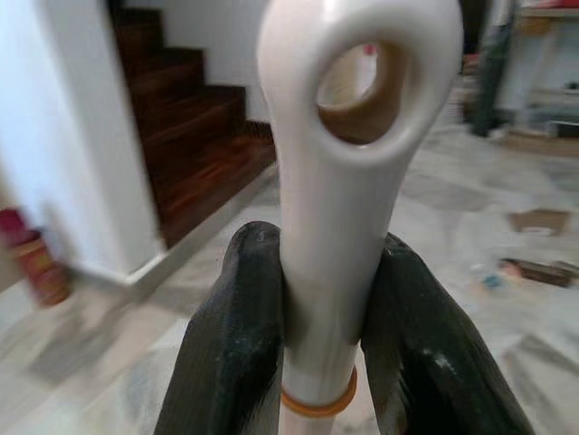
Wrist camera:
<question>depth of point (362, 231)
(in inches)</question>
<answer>Roughly 2.5 inches.</answer>
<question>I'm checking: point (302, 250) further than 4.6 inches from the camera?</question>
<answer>nope</answer>
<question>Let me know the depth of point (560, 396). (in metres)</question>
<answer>Roughly 0.847 metres.</answer>
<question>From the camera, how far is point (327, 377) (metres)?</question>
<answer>Roughly 0.092 metres from the viewpoint.</answer>
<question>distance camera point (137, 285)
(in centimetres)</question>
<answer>It's 107.8 centimetres away.</answer>
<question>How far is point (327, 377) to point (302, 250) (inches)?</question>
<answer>Roughly 1.7 inches.</answer>
